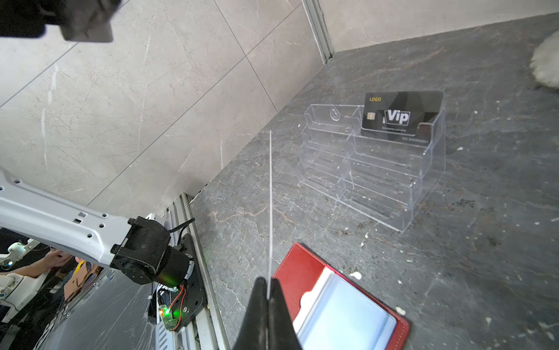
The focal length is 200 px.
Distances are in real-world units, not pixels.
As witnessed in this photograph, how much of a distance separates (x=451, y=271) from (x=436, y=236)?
1.42 inches

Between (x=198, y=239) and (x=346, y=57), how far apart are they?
0.673 m

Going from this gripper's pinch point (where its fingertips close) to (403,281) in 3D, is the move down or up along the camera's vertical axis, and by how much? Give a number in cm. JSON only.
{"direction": "down", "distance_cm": 6.0}

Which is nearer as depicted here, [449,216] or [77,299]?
[449,216]

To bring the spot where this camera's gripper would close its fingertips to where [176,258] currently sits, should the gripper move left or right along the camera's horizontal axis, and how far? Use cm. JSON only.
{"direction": "left", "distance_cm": 17.7}

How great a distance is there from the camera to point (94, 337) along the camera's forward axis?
455 millimetres

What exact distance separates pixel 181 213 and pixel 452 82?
2.277 feet

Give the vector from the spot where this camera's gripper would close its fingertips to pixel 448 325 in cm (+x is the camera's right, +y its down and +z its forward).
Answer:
(16.9, 8.0, 8.7)

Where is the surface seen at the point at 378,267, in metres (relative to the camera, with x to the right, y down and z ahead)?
(0.136, 0.105, 0.238)

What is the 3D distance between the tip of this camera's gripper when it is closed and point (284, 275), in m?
0.220

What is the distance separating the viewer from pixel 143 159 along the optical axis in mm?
603

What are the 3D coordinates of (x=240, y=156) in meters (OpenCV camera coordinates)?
(-0.087, -0.055, 0.616)

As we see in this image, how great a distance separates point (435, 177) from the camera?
10.38 inches

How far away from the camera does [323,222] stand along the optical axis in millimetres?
317

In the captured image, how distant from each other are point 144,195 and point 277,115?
49.8 centimetres

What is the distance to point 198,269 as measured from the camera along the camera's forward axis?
0.404 metres

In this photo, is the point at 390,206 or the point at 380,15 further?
the point at 380,15

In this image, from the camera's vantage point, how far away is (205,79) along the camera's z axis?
0.603 m

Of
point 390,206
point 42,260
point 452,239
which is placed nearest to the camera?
point 452,239

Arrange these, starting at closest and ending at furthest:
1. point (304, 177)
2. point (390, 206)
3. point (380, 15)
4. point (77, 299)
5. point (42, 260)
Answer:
point (390, 206)
point (304, 177)
point (380, 15)
point (77, 299)
point (42, 260)

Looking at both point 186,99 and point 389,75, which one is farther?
point 186,99

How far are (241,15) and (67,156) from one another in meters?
0.608

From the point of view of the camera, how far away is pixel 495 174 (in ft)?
0.756

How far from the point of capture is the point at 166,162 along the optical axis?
63.4 cm

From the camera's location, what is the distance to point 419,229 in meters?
0.239

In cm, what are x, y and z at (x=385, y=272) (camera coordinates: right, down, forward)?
(14.0, 10.8, 23.1)

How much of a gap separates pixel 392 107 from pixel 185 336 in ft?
1.477
